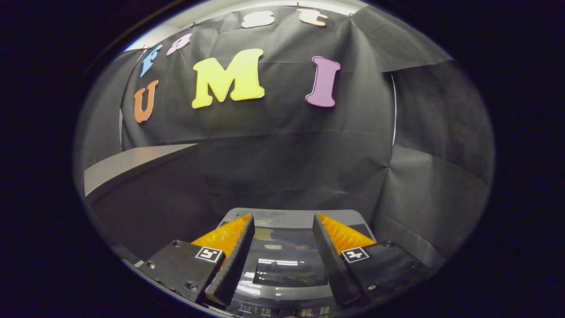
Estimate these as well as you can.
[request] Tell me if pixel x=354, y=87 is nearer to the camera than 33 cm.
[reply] No.
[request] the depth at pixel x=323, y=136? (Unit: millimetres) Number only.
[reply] 518
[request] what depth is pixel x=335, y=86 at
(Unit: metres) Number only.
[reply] 0.445
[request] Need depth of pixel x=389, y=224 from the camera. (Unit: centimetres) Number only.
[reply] 46.1
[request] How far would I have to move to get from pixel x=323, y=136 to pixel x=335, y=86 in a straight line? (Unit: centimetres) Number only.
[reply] 23.2
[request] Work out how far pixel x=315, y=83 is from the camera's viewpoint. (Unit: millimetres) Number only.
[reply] 436
